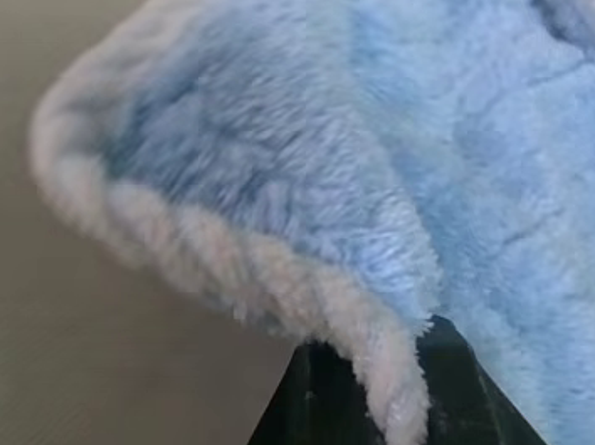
what is distance of the spot at x=195, y=240 to the camera Answer: 7.7 cm.
I'd like the distance from the camera to the spot at x=500, y=368. Answer: 9.7 cm.
Find the real distance, not the image one, between the spot at x=442, y=197 and the spot at x=531, y=227. Answer: 2.0 cm.
Would you say the spot at x=531, y=227 sits under 20 cm away from the camera? Answer: Yes.
depth of the spot at x=187, y=272 Answer: 7.7 cm.
Let me know the depth of the spot at x=442, y=197. Answer: 10.6 cm.
How far is the spot at x=500, y=368 from the spot at x=195, y=240? Answer: 5.1 cm.
what depth is the spot at x=289, y=136 at Answer: 8.5 cm.
